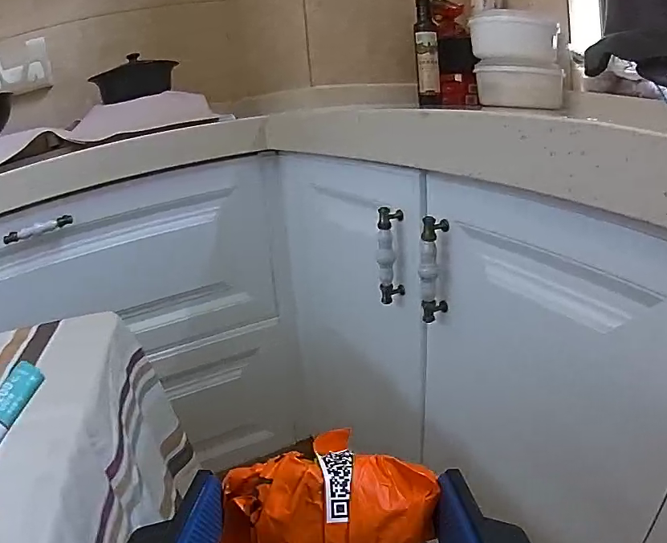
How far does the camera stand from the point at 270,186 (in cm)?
87.1

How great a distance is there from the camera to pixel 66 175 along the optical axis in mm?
681

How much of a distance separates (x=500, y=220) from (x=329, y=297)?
41.1cm

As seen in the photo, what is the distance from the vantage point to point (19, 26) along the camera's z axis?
995 millimetres

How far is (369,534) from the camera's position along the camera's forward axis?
0.099m

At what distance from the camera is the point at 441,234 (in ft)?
1.715

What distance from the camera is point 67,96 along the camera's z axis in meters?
1.115

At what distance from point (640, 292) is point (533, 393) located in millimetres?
165

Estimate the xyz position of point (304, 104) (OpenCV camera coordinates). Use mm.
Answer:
(-56, -334, 950)

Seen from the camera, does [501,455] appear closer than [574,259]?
No

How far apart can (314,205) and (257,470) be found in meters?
0.684

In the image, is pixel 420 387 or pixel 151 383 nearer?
pixel 151 383

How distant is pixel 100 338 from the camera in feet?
1.502

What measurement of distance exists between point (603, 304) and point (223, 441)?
32.71 inches

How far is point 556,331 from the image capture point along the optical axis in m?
0.403

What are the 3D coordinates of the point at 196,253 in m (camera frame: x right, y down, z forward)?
(-0.236, -0.036, 0.839)

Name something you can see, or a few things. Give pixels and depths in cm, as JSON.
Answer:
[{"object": "crumpled orange bag", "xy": [329, 522], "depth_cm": 10.0}, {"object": "beige counter", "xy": [610, 162], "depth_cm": 29.2}]
